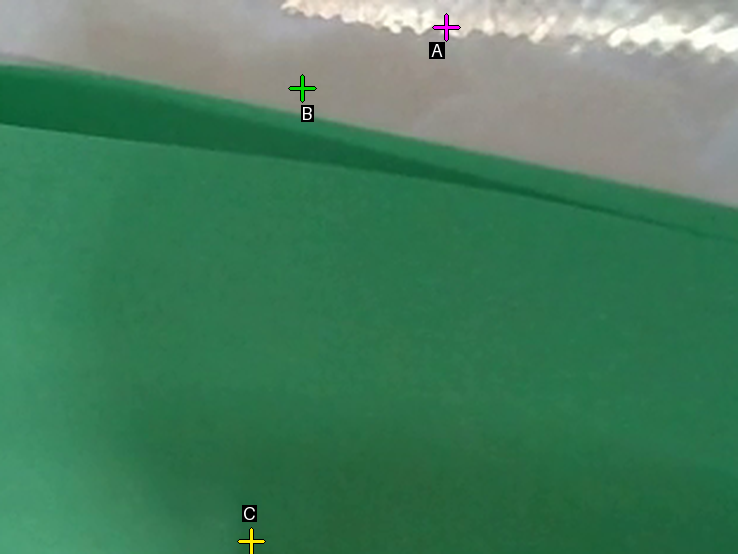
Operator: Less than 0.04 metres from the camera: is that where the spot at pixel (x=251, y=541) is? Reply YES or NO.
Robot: NO.
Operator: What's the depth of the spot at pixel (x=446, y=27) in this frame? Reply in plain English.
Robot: Somewhere near 0.070 metres.
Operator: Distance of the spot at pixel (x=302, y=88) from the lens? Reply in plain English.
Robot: 0.077 metres.
